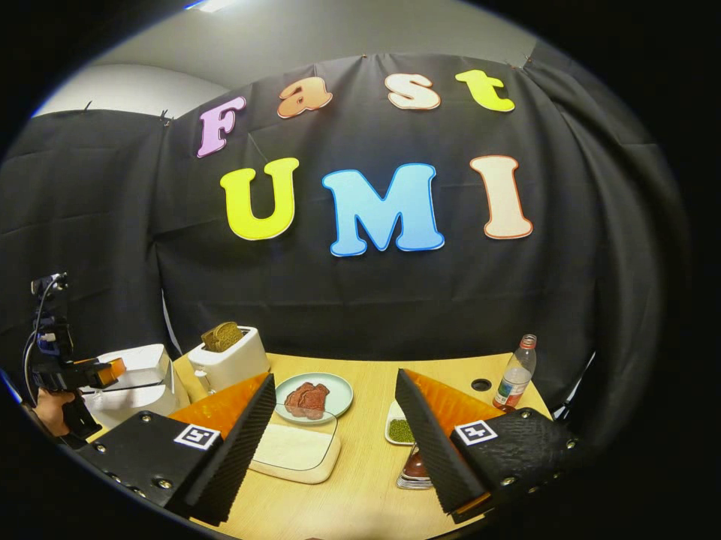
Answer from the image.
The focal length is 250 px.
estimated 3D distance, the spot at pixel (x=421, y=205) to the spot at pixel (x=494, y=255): 0.267 meters.
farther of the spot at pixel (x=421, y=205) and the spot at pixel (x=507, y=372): The spot at pixel (x=421, y=205).
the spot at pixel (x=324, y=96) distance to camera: 0.632 meters.
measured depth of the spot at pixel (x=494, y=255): 0.630 meters.
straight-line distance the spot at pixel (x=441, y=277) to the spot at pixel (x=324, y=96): 0.786 meters.
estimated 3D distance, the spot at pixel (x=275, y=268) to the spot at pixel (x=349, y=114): 0.633 meters.
